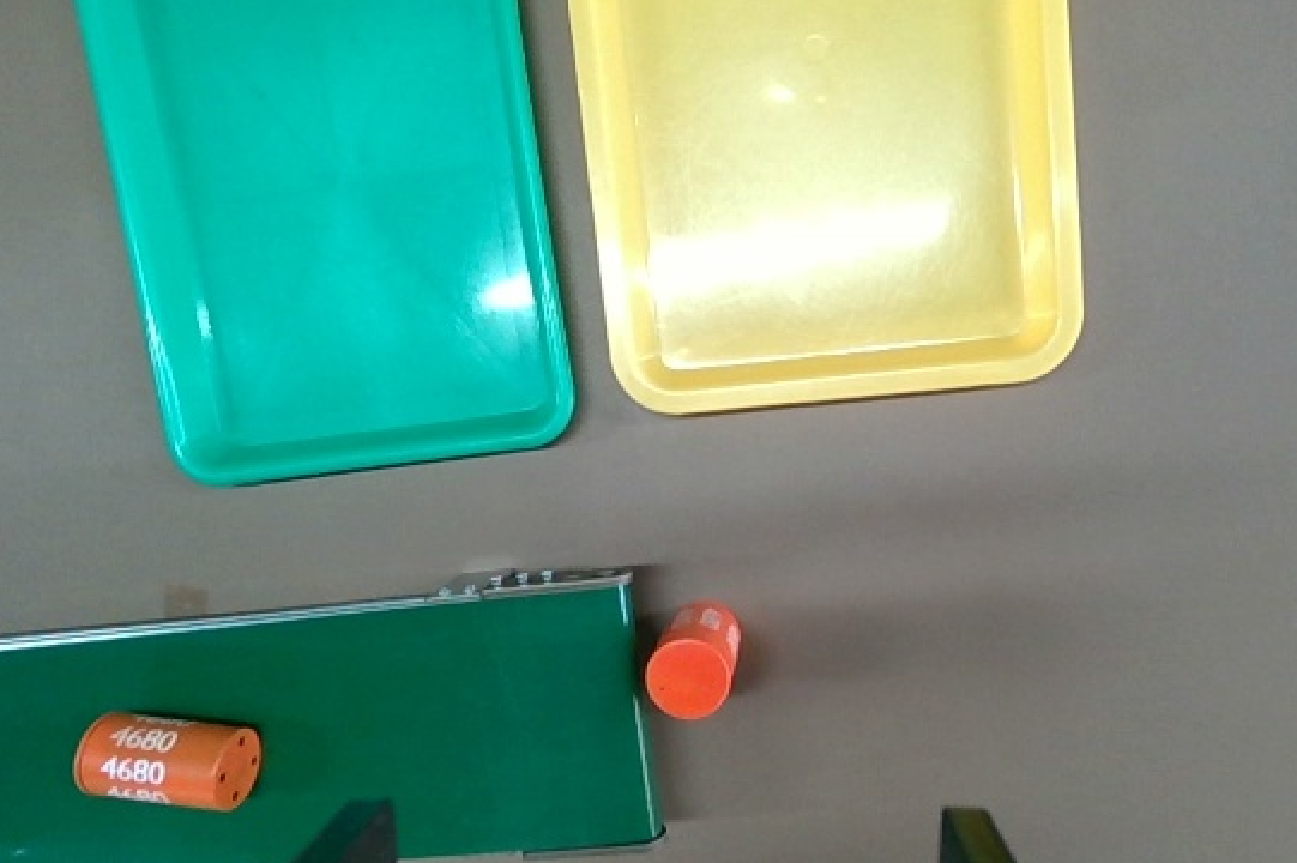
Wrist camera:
- Width across the orange cylinder near 133,753, please. Answer in centimeters. A rough figure will do. Number only.
= 4
- If I'm looking through this camera, how far away is the green tray near 312,82 (centimeters)? A rough figure will do. Number only.
= 55
- What's your best estimate of how long the orange cylinder near 133,753 is (centimeters)? A rough figure will do. Number only.
= 10
